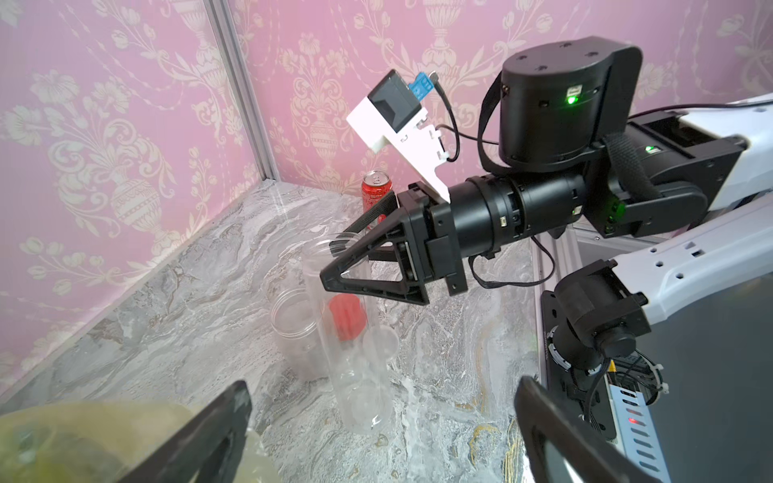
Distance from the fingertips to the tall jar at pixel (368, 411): 12.3 inches.
